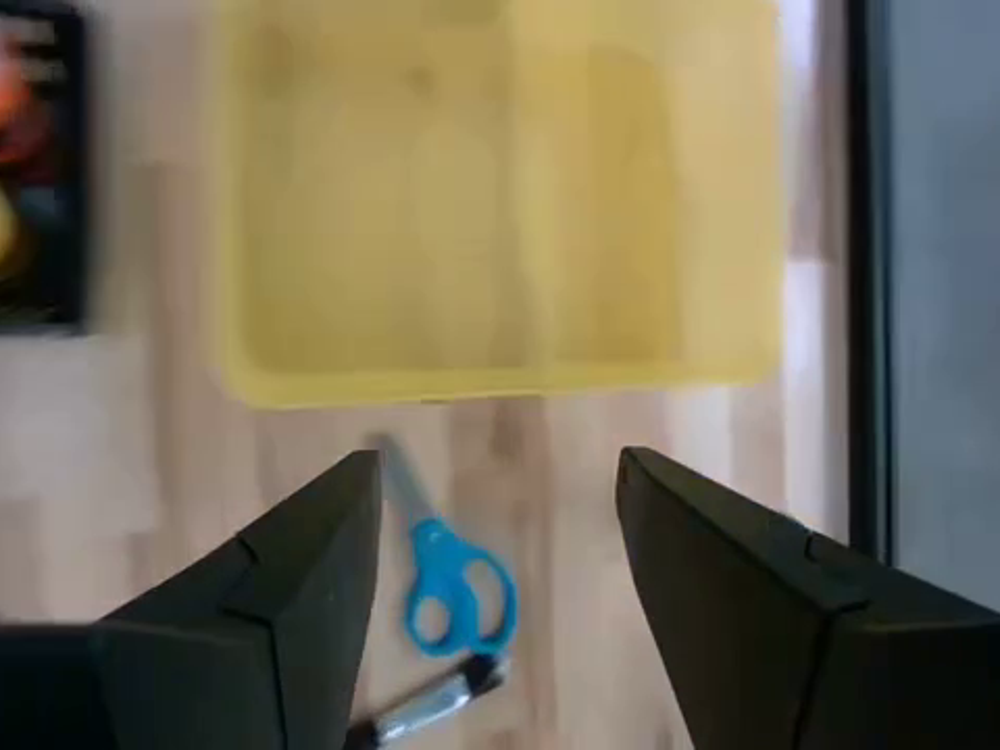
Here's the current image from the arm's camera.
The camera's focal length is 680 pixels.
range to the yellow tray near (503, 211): 34.1cm
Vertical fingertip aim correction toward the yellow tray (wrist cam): up
